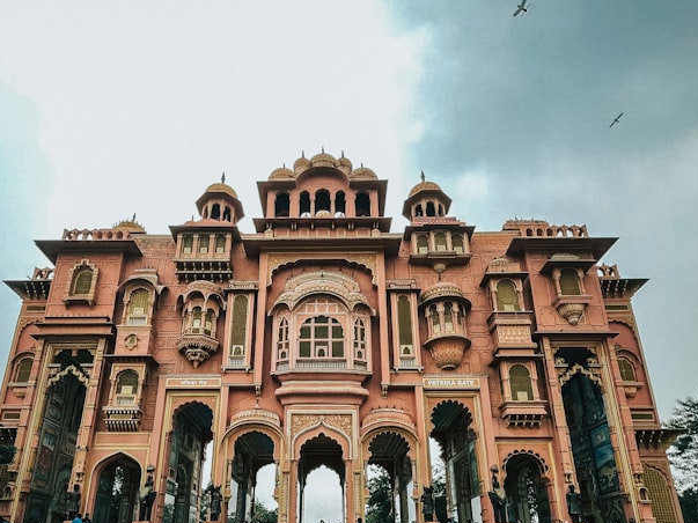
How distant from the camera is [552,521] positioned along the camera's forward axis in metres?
20.7

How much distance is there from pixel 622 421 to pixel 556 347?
11.7 ft

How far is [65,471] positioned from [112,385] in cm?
501

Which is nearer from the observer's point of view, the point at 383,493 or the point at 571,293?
the point at 571,293

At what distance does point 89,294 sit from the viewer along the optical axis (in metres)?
23.3

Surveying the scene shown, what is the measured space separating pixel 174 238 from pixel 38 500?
12.0 m

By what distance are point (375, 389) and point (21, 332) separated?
1623 centimetres

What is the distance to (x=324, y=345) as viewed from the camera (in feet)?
75.1

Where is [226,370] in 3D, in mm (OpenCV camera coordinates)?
(-4972, 4428, 22470)

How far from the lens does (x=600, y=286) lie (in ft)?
86.4

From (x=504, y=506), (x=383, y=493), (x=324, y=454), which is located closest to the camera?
(x=504, y=506)

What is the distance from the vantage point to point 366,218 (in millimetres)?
25929

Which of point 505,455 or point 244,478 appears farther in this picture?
point 244,478

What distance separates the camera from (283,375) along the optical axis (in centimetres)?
2204

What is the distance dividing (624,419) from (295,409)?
41.8 feet

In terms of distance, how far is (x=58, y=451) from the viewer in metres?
22.9

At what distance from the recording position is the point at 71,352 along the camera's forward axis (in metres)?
23.2

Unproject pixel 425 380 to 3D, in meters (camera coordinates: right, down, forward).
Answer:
(3.05, 4.79, 22.87)

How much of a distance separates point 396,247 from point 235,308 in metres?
7.65

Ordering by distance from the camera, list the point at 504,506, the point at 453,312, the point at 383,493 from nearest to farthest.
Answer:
the point at 504,506, the point at 453,312, the point at 383,493

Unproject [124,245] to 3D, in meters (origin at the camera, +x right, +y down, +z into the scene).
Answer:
(-10.07, -0.69, 24.67)

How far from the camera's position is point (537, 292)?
2478 cm
